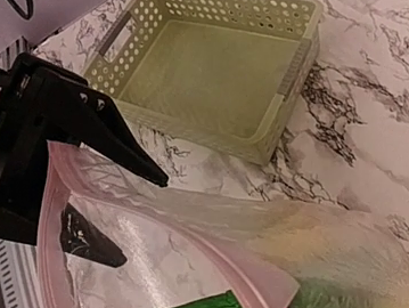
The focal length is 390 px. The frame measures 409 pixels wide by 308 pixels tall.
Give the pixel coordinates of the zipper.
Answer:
(197, 242)

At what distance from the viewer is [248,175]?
46.9 centimetres

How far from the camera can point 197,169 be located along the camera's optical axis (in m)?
0.498

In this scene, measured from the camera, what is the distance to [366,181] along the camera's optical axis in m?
0.415

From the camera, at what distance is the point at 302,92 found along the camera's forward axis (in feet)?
1.612

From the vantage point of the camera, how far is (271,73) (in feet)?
1.693

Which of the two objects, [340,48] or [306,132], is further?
[340,48]

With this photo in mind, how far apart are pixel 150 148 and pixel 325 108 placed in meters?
0.237

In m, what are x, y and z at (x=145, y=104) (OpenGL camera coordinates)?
(-0.088, 0.072, -0.573)

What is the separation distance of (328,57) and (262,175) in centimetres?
18.8

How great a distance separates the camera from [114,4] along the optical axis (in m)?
0.723

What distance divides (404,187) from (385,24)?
0.802 feet

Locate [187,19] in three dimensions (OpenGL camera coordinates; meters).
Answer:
(-0.031, 0.217, -0.610)

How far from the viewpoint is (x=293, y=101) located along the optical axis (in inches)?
18.47

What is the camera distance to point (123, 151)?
0.204m

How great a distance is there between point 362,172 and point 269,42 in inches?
9.23

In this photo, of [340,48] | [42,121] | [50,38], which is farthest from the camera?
[50,38]

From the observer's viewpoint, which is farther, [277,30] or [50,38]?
[50,38]
